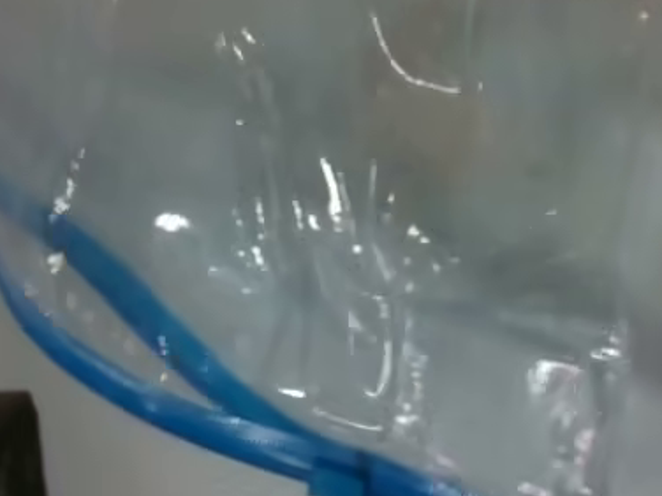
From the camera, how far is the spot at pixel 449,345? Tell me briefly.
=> Roughly 21.7 cm.
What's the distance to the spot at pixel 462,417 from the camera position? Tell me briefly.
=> 21.6 cm or so.
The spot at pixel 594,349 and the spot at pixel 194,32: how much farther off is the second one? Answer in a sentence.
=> The spot at pixel 194,32 is farther by 7.1 cm.
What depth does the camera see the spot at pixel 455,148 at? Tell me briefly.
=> Close to 21.0 cm.
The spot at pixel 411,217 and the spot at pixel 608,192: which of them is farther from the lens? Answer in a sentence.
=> I'd go with the spot at pixel 411,217.
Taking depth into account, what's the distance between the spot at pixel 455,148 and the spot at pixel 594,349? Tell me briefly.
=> Just about 4.8 cm.
